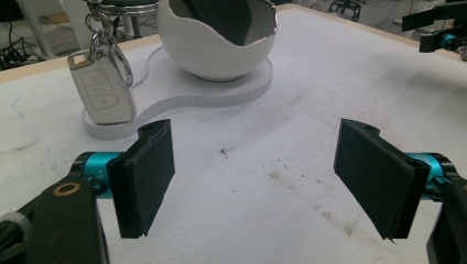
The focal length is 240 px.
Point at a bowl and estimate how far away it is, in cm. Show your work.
Location: (229, 23)
Edges: (161, 40), (273, 40)
Size in the image = 273 − 161 = 112 px
Real size ≈ 12.1 cm
Depth = focal length × real size / size in the image = 240 × 12.1 / 112 = 25.9 cm
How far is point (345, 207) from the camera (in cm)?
19.1
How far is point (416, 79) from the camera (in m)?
0.383
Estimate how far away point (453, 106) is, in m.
0.330
